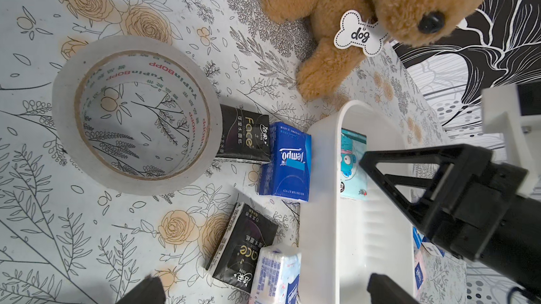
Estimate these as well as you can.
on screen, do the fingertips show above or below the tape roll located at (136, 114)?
below
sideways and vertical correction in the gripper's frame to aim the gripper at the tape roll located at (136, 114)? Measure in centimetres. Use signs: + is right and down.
(-10.2, -3.7)
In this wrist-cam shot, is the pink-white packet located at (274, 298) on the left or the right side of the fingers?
right
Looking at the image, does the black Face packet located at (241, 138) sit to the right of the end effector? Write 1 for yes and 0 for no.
0
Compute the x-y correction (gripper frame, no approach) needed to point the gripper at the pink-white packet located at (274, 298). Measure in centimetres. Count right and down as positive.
(1.1, 9.0)
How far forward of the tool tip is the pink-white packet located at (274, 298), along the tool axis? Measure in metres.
0.052
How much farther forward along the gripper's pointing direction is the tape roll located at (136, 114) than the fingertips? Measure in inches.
4.5
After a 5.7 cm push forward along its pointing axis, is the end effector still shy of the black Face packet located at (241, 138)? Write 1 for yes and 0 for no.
1
